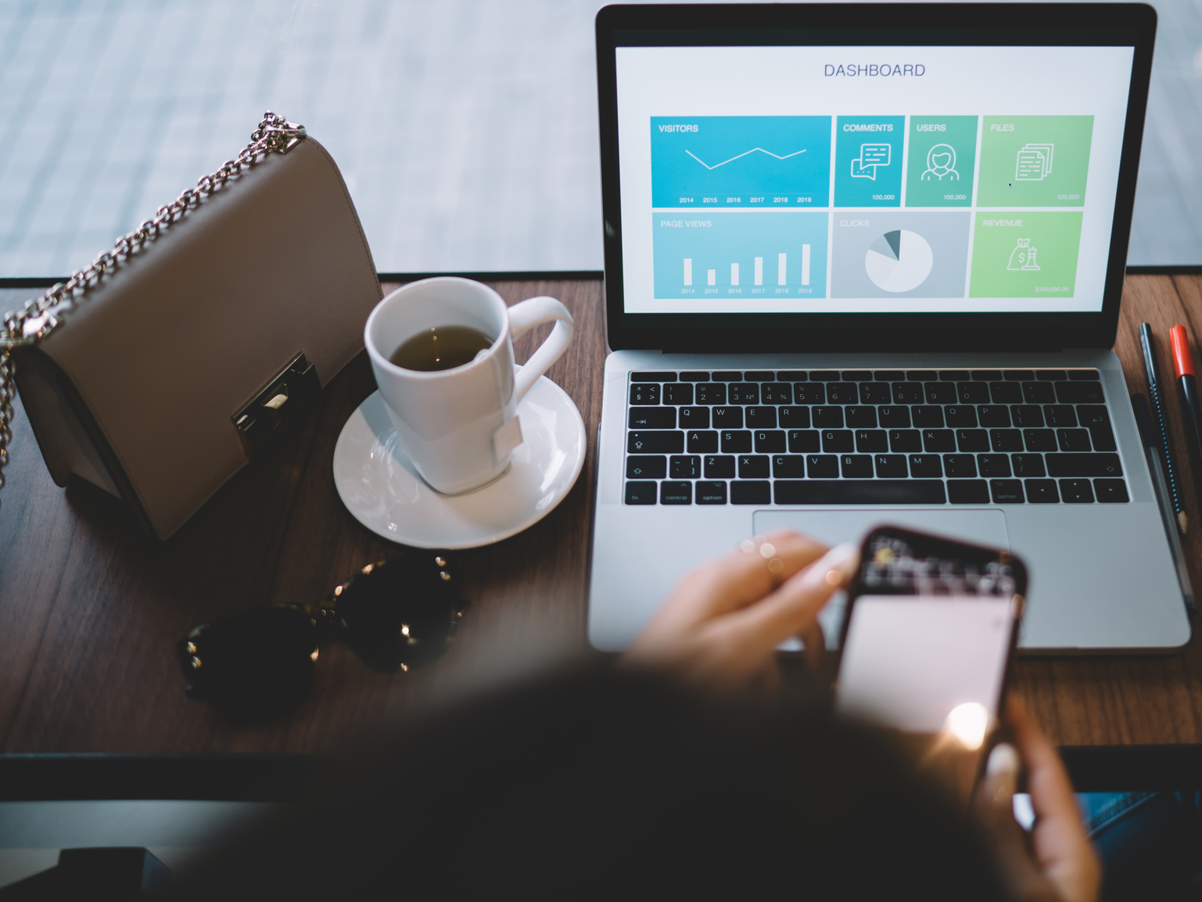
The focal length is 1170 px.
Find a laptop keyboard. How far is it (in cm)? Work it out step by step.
Pixel: (871, 440)
Edge pixels: (627, 440), (1115, 440)
Span in the image = 1115 - 627 = 488 px
Actual span: about 27.1 cm
Distance = focal length * actual span / span in the image = 1170 * 27.1 / 488 = 65.0 cm
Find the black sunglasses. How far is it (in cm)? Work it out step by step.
Pixel: (294, 636)
Edge pixels: (188, 680), (453, 592)
Span in the image = sqrt((453 - 188)^2 + (680 - 592)^2) = 279 px
Actual span: about 13.6 cm
Distance = focal length * actual span / span in the image = 1170 * 13.6 / 279 = 57.0 cm
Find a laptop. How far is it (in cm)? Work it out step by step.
Pixel: (874, 300)
Edge pixels: (748, 8), (1038, 652)
Span in the image = sqrt((1038 - 748)^2 + (652 - 8)^2) = 706 px
Actual span: about 38.9 cm
Distance = focal length * actual span / span in the image = 1170 * 38.9 / 706 = 64.5 cm
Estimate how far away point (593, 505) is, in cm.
63.3
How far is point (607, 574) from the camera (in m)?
0.599
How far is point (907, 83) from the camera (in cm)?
63.0
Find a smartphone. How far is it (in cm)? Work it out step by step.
Pixel: (929, 634)
Edge pixels: (913, 731), (945, 537)
Span in the image = sqrt((945 - 913)^2 + (731 - 537)^2) = 197 px
Actual span: about 8.1 cm
Distance = focal length * actual span / span in the image = 1170 * 8.1 / 197 = 48.1 cm
